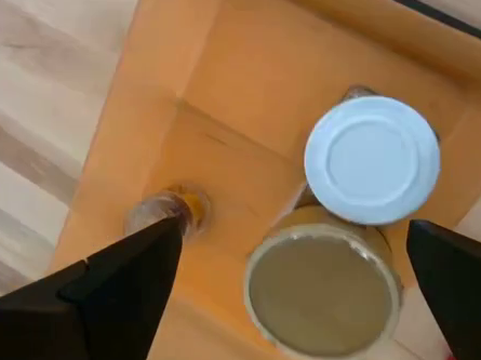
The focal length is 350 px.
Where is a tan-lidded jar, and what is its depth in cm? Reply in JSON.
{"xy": [323, 288], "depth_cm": 13.0}
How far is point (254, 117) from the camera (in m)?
0.242
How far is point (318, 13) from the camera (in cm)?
21.3
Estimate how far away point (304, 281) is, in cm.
13.2
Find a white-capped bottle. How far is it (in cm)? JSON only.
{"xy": [372, 161], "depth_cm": 11.9}
